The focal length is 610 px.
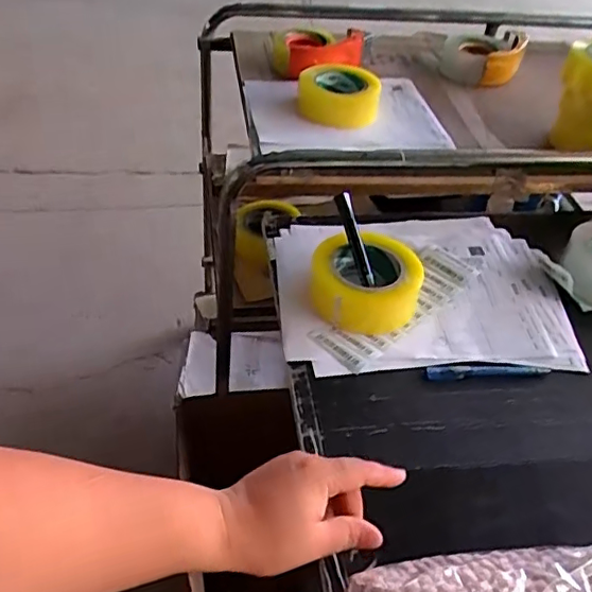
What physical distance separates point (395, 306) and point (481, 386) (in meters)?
0.12

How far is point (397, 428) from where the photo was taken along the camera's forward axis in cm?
57.4

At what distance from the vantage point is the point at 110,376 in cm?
172.3

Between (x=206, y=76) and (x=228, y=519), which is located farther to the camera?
(x=206, y=76)

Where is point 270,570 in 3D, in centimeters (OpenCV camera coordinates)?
(-1.7, 18.4, 41.0)

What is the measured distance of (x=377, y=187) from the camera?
0.86 metres

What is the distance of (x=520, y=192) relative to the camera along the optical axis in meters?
0.90

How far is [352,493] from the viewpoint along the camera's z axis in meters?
0.46

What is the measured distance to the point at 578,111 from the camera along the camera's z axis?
0.91 metres

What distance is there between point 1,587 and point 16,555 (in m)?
0.02

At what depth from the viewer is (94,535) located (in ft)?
1.21

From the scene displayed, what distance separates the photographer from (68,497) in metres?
0.37

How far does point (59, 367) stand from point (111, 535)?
153.6 cm

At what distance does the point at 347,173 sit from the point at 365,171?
2.5cm

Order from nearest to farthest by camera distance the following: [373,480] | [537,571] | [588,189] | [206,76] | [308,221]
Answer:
[537,571] → [373,480] → [308,221] → [588,189] → [206,76]

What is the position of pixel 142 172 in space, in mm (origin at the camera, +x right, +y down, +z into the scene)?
(-584, -471, 2329)

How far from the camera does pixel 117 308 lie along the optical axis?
1856mm

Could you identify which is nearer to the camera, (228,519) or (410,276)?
(228,519)

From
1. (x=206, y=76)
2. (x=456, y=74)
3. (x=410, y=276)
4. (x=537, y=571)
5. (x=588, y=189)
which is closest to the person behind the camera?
(x=537, y=571)

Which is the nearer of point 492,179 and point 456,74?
point 492,179

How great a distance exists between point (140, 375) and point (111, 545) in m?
1.37

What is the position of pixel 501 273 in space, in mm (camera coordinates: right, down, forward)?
(251, -28, 747)

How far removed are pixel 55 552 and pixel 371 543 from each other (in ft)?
0.71
